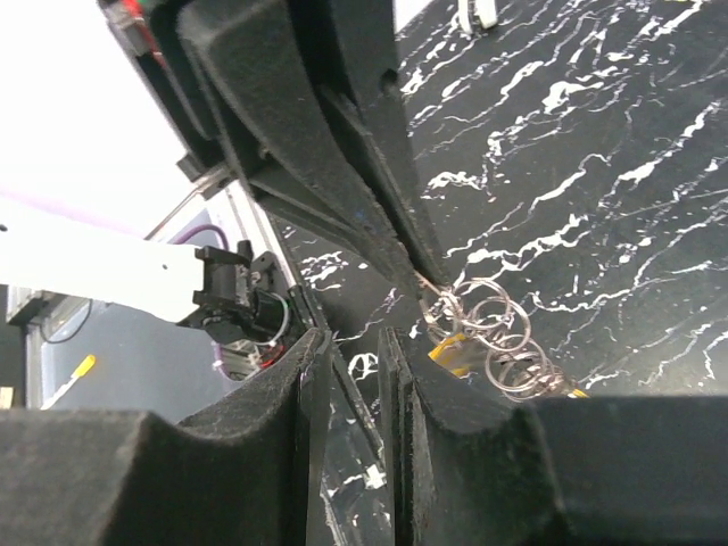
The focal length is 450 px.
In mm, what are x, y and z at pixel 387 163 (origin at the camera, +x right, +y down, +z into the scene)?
(7, -36, 142)

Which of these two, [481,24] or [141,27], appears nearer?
[141,27]

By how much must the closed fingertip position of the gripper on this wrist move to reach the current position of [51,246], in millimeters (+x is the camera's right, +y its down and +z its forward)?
(-236, -41, 196)

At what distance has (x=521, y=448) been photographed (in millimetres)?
42

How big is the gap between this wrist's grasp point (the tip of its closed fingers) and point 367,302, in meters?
0.357

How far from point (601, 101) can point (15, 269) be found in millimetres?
537

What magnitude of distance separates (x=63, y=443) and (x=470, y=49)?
0.612 metres

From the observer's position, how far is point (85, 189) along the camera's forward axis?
665 millimetres

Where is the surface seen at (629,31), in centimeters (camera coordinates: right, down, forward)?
(27.0, -25.1, 45.1)

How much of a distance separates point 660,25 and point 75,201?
0.781m

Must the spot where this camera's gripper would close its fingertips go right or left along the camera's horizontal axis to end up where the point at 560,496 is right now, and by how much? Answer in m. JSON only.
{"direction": "right", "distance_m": 0.024}

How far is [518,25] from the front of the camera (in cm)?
52.2

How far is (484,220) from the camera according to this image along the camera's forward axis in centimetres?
46.6

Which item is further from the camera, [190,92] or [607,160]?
[607,160]

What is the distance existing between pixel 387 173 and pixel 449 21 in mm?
538

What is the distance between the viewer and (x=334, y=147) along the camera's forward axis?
132 millimetres

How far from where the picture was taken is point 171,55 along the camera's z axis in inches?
4.17

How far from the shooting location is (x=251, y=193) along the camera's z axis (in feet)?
0.571

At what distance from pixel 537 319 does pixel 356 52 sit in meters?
0.345

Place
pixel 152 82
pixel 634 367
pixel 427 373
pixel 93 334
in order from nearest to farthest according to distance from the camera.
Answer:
pixel 427 373
pixel 152 82
pixel 634 367
pixel 93 334

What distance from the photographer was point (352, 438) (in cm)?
46.4

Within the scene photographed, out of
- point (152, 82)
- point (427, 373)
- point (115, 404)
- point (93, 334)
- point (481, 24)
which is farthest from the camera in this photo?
point (93, 334)

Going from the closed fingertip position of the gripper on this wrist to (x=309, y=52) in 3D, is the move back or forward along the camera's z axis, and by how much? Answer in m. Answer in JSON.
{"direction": "back", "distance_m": 0.027}

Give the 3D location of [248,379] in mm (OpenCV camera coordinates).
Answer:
(-144, 127, 555)

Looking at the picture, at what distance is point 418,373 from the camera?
10.0 cm

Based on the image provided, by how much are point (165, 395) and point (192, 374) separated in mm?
57

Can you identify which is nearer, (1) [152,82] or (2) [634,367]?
(1) [152,82]
